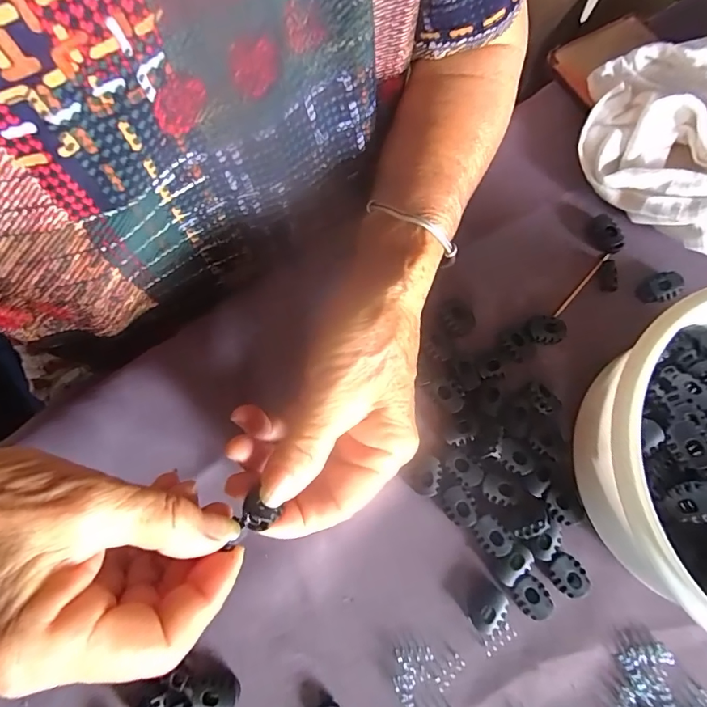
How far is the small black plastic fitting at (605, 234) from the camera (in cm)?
29.1
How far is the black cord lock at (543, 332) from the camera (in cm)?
27.3
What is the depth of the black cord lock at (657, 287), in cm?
27.9
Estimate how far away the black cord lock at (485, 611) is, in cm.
23.8
